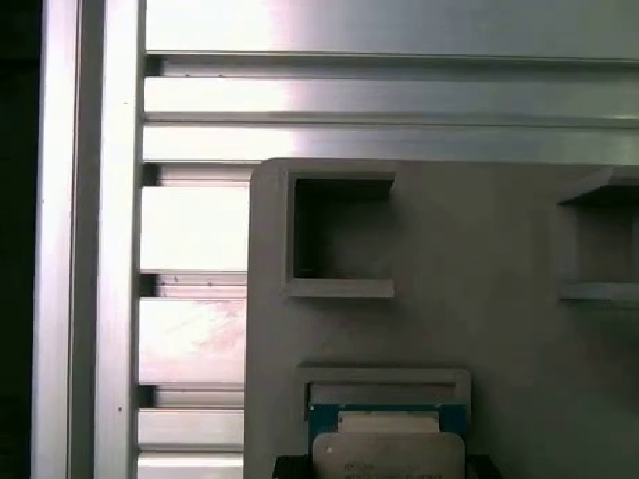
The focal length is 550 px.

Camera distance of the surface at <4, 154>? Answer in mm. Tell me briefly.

The camera is 1076 millimetres from the surface at <4, 154>.

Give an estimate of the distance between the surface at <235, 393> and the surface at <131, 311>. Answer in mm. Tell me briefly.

approx 48 millimetres

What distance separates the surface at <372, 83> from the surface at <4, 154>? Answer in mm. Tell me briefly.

1071 millimetres

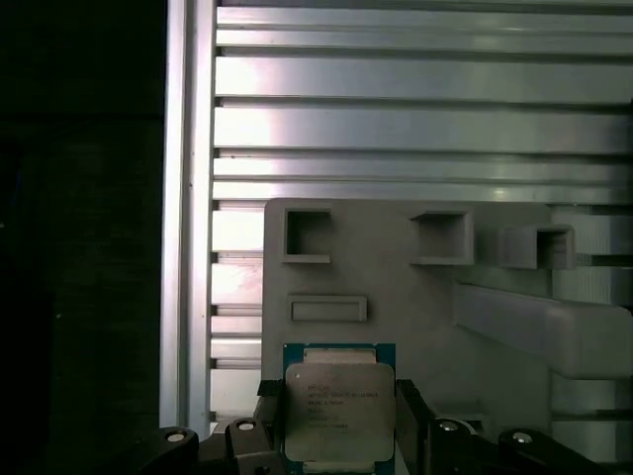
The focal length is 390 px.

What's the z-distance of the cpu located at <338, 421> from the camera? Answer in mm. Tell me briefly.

Estimated at 150 millimetres.

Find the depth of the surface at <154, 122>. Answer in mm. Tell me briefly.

1140 millimetres or so.

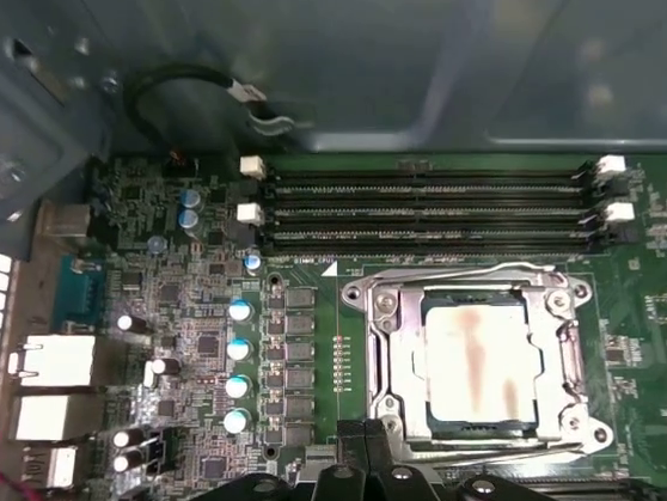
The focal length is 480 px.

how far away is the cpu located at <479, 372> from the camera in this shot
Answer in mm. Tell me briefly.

Looks like 178 millimetres.

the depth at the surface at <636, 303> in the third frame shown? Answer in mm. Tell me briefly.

Its depth is about 194 millimetres.

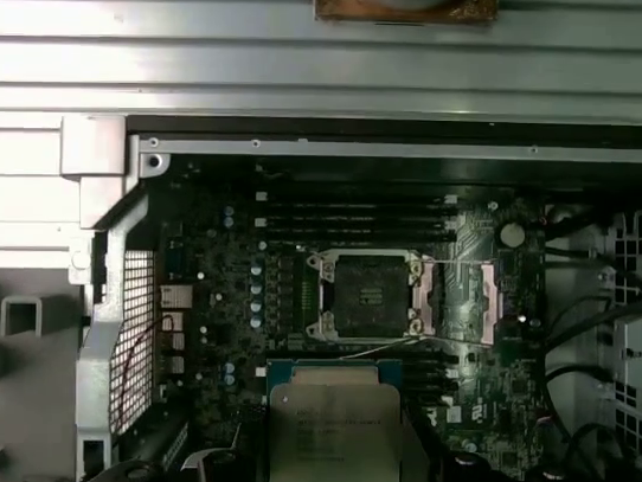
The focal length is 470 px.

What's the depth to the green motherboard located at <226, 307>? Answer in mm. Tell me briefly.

372 millimetres, roughly.

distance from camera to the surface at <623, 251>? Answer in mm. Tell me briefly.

The surface at <623, 251> sits about 386 millimetres away.

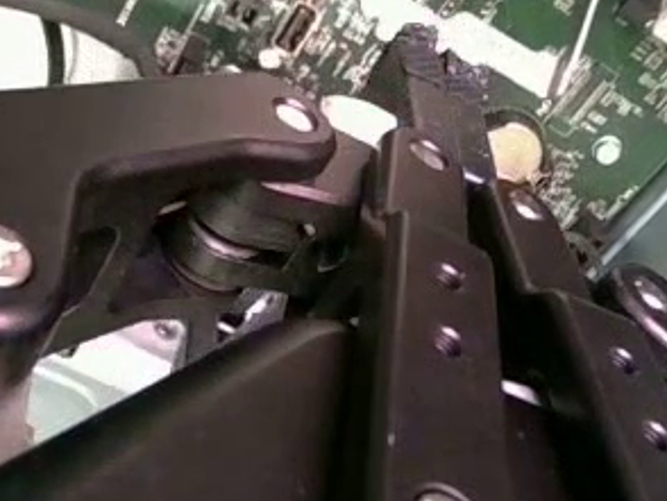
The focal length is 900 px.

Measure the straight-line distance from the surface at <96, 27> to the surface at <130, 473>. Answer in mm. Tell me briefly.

I'd say 168 millimetres.

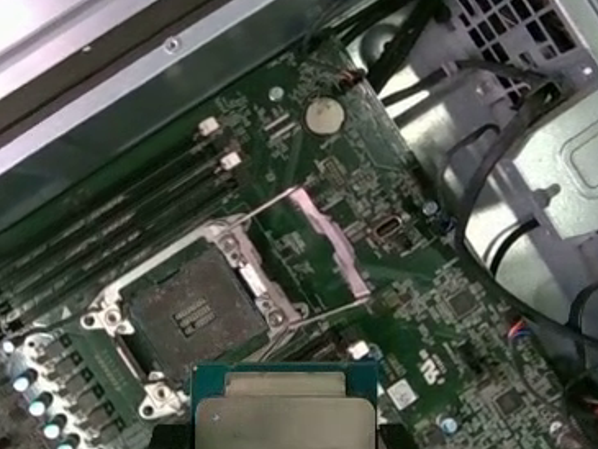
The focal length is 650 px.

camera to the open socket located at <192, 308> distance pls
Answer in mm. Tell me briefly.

It's 335 millimetres away.

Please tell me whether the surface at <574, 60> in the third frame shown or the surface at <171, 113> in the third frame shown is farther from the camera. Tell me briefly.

The surface at <171, 113> in the third frame shown is more distant.

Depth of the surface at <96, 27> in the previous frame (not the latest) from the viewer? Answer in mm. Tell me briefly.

It's roughly 212 millimetres from the lens.

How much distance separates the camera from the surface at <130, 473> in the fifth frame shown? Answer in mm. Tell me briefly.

64 millimetres from the camera.

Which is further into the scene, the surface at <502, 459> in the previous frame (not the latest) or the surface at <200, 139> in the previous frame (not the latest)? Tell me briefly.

The surface at <200, 139> in the previous frame (not the latest), I'd say.

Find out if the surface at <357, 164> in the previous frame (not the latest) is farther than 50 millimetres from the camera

yes

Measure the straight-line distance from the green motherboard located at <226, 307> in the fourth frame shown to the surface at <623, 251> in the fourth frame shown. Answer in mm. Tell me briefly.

That's roughly 324 millimetres.

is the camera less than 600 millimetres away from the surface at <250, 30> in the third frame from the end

yes

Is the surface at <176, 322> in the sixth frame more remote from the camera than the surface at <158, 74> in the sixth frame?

yes

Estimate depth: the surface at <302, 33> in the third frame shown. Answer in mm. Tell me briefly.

Looks like 144 millimetres.

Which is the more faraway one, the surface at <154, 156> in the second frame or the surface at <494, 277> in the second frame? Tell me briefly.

That would be the surface at <154, 156> in the second frame.

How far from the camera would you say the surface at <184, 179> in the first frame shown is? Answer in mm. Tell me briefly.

Close to 206 millimetres.

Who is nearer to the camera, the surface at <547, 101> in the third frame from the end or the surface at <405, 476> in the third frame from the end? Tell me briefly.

Looks like the surface at <405, 476> in the third frame from the end.

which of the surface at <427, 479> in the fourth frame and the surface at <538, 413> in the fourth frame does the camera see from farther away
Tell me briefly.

The surface at <538, 413> in the fourth frame lies farther out.

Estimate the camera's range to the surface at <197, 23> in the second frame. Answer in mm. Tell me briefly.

Close to 303 millimetres.

